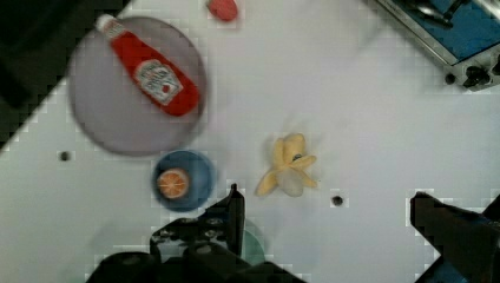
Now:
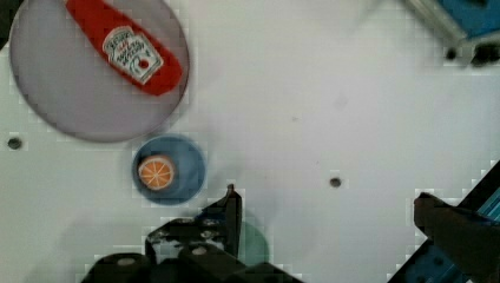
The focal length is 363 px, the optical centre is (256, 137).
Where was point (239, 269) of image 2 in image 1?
on the gripper
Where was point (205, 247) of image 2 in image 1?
on the gripper
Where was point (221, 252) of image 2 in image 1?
on the gripper
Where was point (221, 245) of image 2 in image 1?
on the gripper
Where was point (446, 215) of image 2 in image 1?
on the gripper
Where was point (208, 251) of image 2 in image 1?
on the gripper
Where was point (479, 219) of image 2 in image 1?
on the gripper
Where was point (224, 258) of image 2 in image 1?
on the gripper
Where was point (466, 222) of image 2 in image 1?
on the gripper
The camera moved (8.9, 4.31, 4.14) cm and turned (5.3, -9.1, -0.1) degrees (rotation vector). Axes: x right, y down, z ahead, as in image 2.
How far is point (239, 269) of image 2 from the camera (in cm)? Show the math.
In image 1: it moves with the camera, so can't triangulate
Depth by eye ≈ 8.9 cm
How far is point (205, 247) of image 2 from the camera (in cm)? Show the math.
In image 1: it moves with the camera, so can't triangulate
Depth by eye ≈ 10.4 cm
